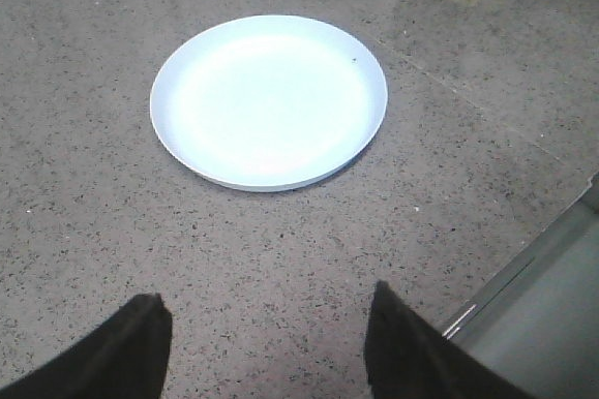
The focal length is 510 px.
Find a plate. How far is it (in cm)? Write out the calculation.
Pixel: (266, 101)
Edge pixels: (150, 103), (386, 103)
Size in pixels = 386 - 150 = 236 px
True size ≈ 18.1 cm
Depth = focal length × true size / size in pixels = 510 × 18.1 / 236 = 39.1 cm
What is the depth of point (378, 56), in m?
0.438
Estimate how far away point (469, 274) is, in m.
0.324
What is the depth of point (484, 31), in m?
0.446
